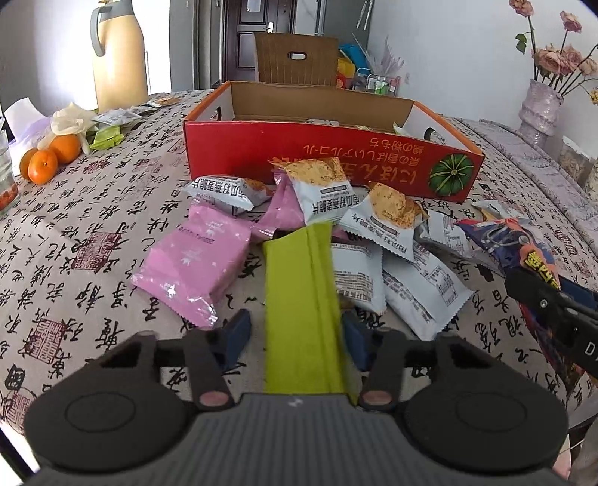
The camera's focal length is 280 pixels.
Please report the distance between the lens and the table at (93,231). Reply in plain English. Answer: The table at (93,231) lies at roughly 0.216 metres from the camera.
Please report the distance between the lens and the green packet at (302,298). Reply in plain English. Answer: The green packet at (302,298) lies at roughly 0.147 metres from the camera.
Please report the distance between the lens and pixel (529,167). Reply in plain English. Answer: Pixel (529,167) lies at roughly 0.469 metres from the camera.
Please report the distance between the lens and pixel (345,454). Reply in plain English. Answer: Pixel (345,454) lies at roughly 0.042 metres from the camera.
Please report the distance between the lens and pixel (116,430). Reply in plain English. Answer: Pixel (116,430) lies at roughly 0.040 metres from the camera.
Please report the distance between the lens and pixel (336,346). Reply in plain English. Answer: Pixel (336,346) lies at roughly 0.125 metres from the camera.
